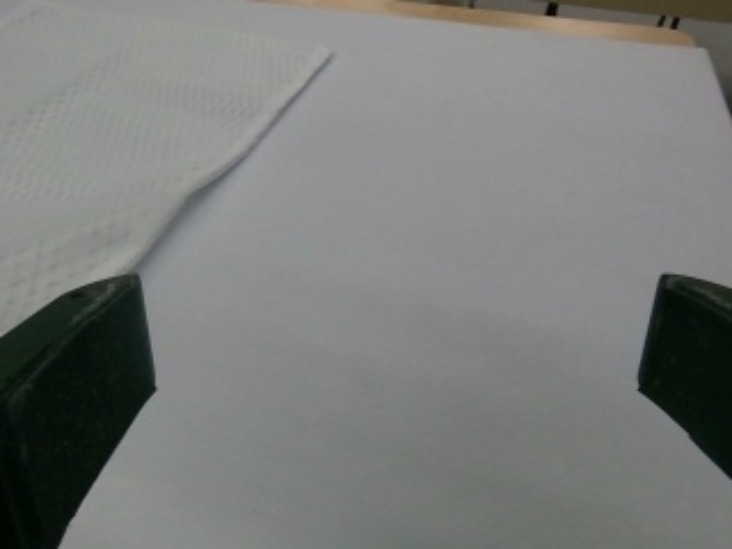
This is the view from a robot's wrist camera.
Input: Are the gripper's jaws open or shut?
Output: The jaws are open.
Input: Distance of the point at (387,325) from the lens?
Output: ~195 millimetres
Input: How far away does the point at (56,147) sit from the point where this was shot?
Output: ~286 millimetres
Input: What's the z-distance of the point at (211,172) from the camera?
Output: ~262 millimetres
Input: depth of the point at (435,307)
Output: ~200 millimetres
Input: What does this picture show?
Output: A gripper's two dark jaws are held over a white surface, with a textured white cloth or paper towel lying at the upper left.
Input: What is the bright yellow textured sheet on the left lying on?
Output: The textured sheet is white, not yellow, and it lies on a white surface.
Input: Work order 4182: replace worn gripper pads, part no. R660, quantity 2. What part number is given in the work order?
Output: R660
